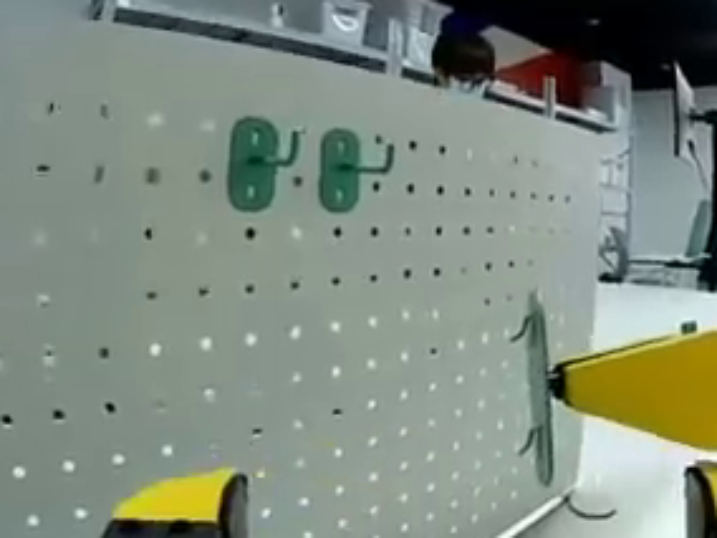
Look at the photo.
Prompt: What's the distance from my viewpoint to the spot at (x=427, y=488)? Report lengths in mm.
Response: Approx. 357 mm

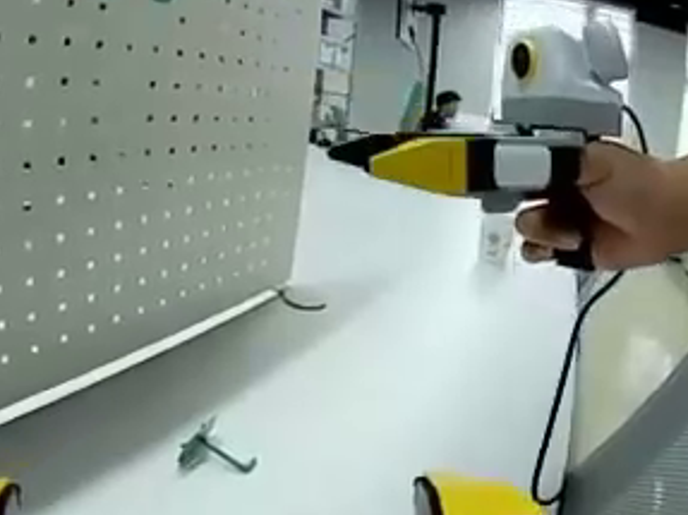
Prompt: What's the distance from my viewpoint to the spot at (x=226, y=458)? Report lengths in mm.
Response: Approx. 310 mm

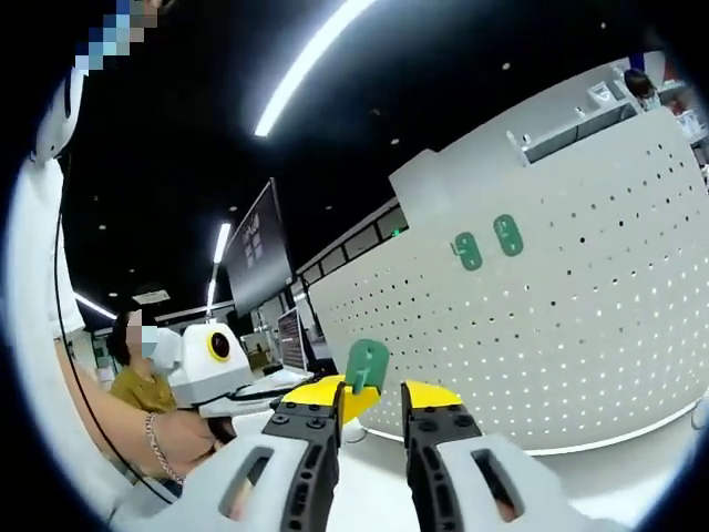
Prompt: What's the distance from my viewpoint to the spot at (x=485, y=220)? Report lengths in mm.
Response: Approx. 232 mm

